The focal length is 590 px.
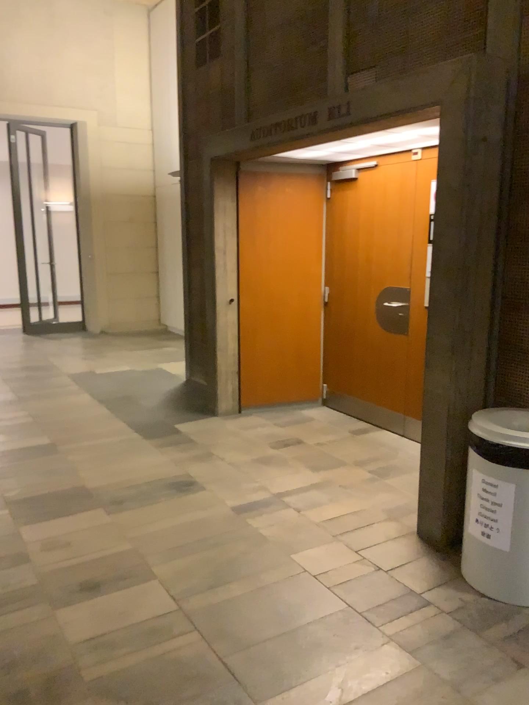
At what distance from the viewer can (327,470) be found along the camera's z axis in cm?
385

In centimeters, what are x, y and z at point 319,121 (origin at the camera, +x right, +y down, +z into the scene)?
(33, -130, 343)

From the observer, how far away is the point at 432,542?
2.88 metres

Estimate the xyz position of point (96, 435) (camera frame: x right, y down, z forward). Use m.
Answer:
(-1.26, 0.68, 4.43)

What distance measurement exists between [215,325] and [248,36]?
2321 mm

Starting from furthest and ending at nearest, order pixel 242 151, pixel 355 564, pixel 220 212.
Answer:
pixel 220 212 → pixel 242 151 → pixel 355 564

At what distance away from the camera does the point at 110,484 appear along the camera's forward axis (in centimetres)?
358

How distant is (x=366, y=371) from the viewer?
191 inches

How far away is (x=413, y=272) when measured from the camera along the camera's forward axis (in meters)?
4.28

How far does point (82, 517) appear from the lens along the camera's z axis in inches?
124

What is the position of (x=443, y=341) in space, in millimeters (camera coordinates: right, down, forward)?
(855, -15, 2791)

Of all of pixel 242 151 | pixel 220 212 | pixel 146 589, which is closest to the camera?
pixel 146 589

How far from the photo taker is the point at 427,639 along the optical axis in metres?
2.22

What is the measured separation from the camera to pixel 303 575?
8.65 ft

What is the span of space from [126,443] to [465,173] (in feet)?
9.57

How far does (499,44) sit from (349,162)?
6.50 ft

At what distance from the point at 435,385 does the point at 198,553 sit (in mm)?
1390

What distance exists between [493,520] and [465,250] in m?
1.20

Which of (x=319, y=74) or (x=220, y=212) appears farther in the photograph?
(x=220, y=212)

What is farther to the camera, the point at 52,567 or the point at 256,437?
the point at 256,437

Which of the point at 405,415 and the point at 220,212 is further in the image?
the point at 220,212

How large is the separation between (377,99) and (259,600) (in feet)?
8.19

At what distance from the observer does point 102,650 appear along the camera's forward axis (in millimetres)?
2160
